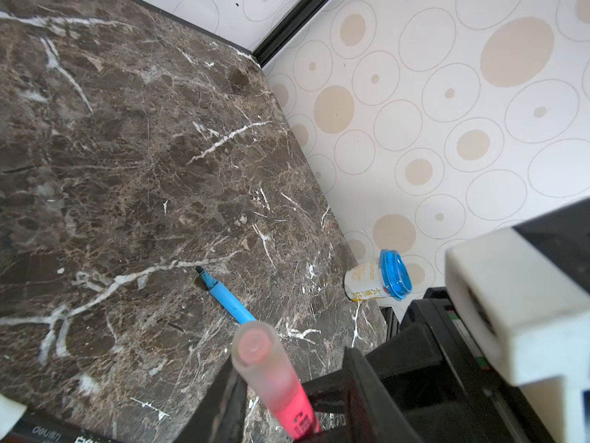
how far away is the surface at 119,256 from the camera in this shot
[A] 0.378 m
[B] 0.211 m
B

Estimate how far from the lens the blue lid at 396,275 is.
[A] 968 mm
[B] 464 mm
B

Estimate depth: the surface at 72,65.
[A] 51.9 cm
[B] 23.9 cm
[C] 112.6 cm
B

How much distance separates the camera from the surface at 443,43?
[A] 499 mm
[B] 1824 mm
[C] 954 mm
A

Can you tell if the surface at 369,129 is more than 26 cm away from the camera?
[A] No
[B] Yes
B

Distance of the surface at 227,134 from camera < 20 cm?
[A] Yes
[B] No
B

